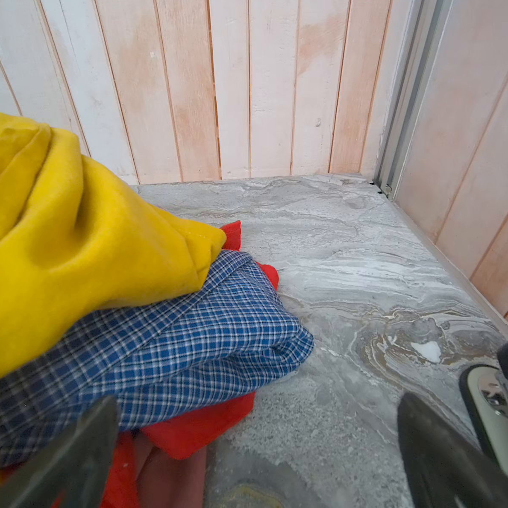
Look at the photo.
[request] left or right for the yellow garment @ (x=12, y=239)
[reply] Left, no doubt.
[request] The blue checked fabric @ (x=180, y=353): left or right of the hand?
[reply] Left, as far as I can tell.
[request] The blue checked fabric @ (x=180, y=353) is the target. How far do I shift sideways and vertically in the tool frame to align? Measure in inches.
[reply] Go 1.5 in to the left and 1.1 in down.
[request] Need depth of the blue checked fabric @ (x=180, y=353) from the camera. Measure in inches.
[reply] 6.0 in, roughly.
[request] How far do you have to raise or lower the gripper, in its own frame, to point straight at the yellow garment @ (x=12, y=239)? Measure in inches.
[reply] The TCP, moving up or down in the gripper's own frame to center on the yellow garment @ (x=12, y=239), needs to go 1.7 in up.
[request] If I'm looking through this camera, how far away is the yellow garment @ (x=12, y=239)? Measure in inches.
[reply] That's 4.1 in.
